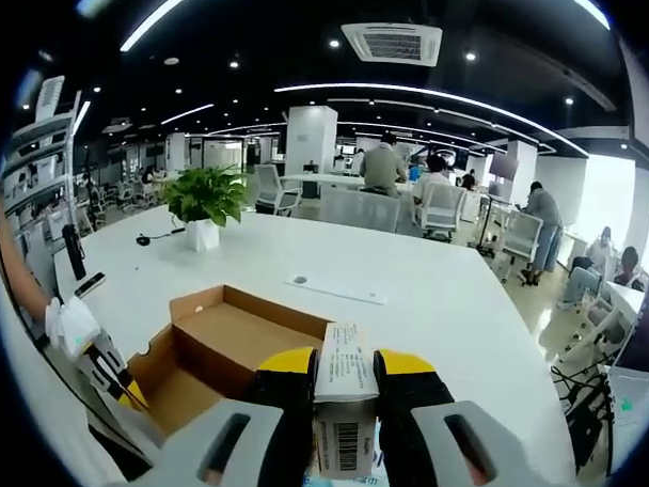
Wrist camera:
Camera-to-white table at (426, 310) range?
[A] 0.53 m
[B] 2.17 m
[C] 1.08 m
[D] 0.27 m
Answer: A
What's the depth to the potted plant at (204, 203)?
[A] 2.03 m
[B] 1.20 m
[C] 3.43 m
[D] 0.71 m
Answer: D
In this picture, how far from the camera is the flat white strip at (335, 291)?
[A] 0.61 m
[B] 0.29 m
[C] 0.14 m
Answer: A
